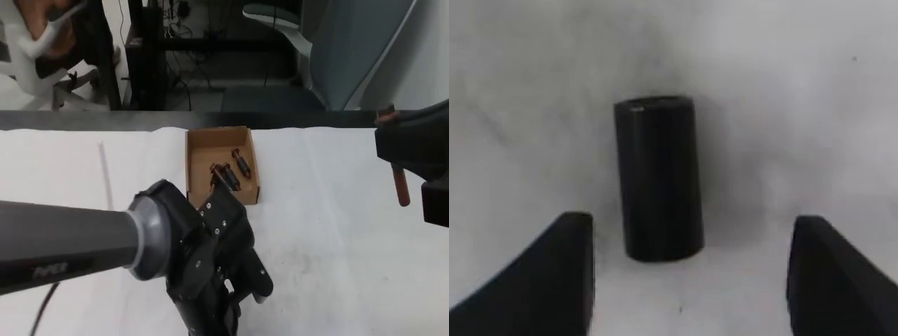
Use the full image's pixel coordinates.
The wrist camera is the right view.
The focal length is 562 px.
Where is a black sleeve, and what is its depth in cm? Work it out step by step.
Location: (659, 178)
Opposite edges: (652, 96), (666, 262)
Size in pixels = √((666 − 652)² + (262 − 96)²) = 167 px
True size ≈ 3.5 cm
Distance from the camera = focal length × true size / size in pixels = 562 × 3.5 / 167 = 11.8 cm
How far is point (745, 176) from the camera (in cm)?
13.5
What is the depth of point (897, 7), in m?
0.135
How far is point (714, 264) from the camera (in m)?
0.136
